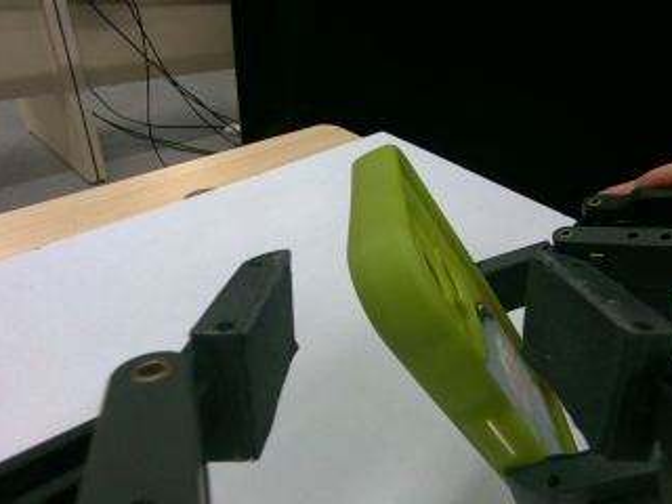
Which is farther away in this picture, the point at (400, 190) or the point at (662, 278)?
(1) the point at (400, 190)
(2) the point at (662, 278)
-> 2
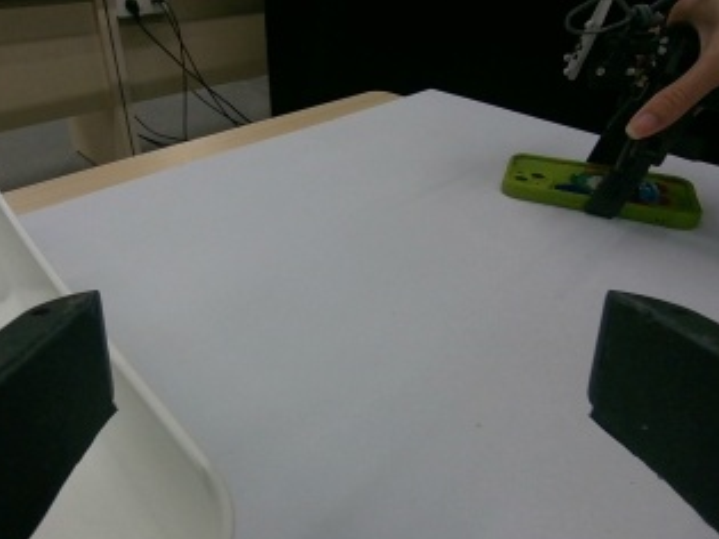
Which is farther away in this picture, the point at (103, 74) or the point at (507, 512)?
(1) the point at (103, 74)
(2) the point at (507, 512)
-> 1
